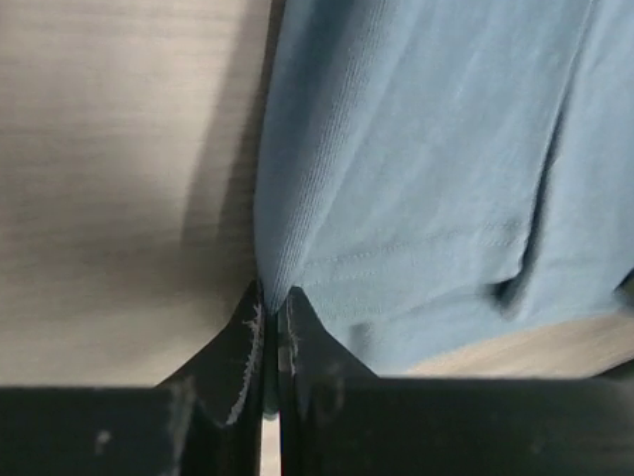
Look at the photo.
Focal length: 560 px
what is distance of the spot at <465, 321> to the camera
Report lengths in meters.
0.207 meters
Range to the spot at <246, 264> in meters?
0.145 meters
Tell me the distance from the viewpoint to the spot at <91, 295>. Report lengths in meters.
0.124 meters
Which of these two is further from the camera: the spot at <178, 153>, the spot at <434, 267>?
the spot at <434, 267>
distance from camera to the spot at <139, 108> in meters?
0.113 meters
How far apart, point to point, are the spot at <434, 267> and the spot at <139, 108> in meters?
0.107 meters
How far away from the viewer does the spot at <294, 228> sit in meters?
0.136 meters
